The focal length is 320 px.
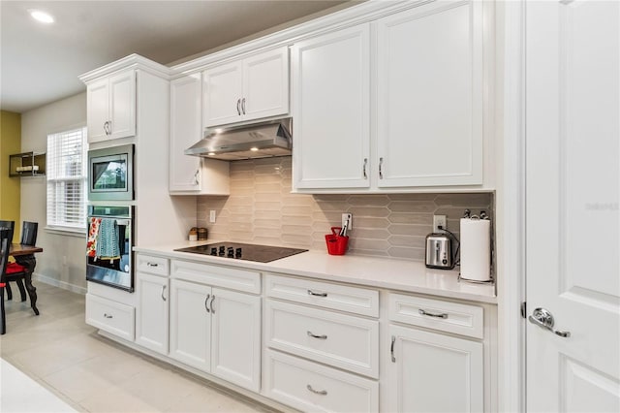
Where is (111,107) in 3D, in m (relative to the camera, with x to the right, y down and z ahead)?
(-1.75, -0.88, 2.78)

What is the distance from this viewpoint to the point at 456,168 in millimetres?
1645

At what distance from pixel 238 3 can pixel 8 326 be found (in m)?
3.87

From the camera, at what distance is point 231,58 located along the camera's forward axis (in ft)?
7.97

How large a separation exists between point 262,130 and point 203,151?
517 mm

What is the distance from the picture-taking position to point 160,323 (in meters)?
2.45

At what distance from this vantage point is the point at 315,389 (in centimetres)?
175

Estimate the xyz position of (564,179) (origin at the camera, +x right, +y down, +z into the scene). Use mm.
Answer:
(833, -87, 1033)

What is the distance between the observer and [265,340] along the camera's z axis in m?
1.92

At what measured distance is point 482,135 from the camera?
1574mm

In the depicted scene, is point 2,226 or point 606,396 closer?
point 606,396

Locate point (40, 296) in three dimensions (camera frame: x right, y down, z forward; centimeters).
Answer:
(-364, 121, 426)

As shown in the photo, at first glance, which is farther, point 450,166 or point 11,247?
point 11,247

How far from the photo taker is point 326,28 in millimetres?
2016

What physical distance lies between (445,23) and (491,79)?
40cm

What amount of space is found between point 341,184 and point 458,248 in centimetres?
81

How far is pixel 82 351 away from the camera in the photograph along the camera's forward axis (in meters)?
2.73

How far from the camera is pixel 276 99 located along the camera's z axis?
221cm

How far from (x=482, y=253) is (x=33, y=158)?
6.30 m

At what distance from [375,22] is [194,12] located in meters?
1.51

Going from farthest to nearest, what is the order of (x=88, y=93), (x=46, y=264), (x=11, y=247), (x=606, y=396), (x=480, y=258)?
(x=46, y=264)
(x=11, y=247)
(x=88, y=93)
(x=480, y=258)
(x=606, y=396)

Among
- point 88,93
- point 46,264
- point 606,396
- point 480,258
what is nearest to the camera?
point 606,396

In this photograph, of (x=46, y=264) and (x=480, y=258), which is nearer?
(x=480, y=258)
